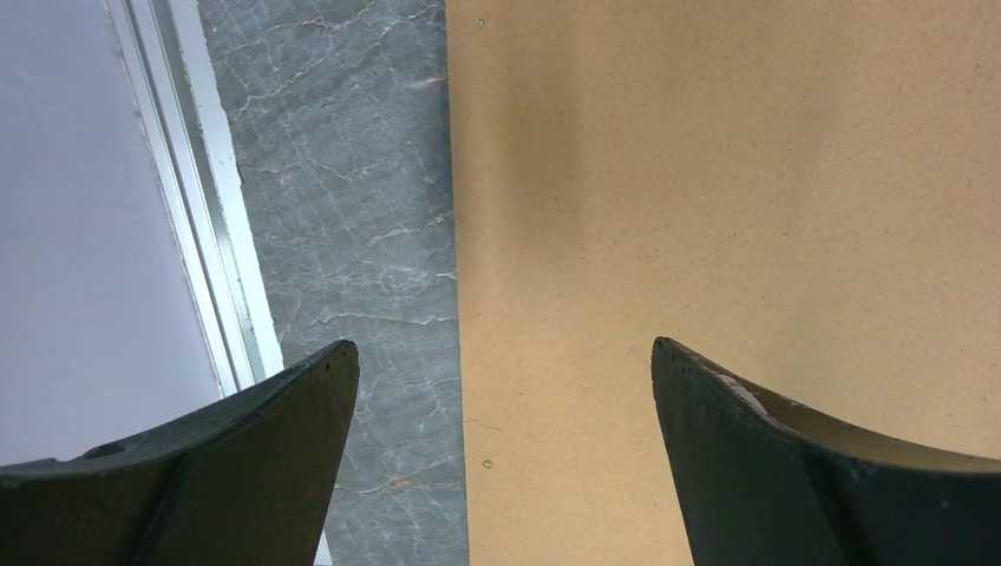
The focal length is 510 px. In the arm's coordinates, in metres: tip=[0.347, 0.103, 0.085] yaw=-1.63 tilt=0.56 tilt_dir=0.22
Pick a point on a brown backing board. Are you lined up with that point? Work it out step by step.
Brown backing board: pixel (727, 156)
Spot straight below the gripper: (533, 270)
Offset right in the picture ≈ 0.072 m
Offset up in the picture ≈ 0.049 m
Picture right, in the arm's axes = (cos(yaw), sin(yaw)) = (cos(-1.63), sin(-1.63)) = (-0.059, -0.998)
Picture up, in the arm's axes = (-sin(yaw), cos(yaw)) = (0.998, -0.059)
Move = offset right × picture right + offset up × picture up = 0.072 × (-0.059, -0.998) + 0.049 × (0.998, -0.059) = (0.045, -0.075) m
New position = tip + move = (0.347, 0.103) + (0.045, -0.075) = (0.392, 0.028) m
Length of the move = √(0.045² + (-0.075)²) = 0.087 m
Lined up (within 0.02 m)? 0.087 ≥ 0.02, so no
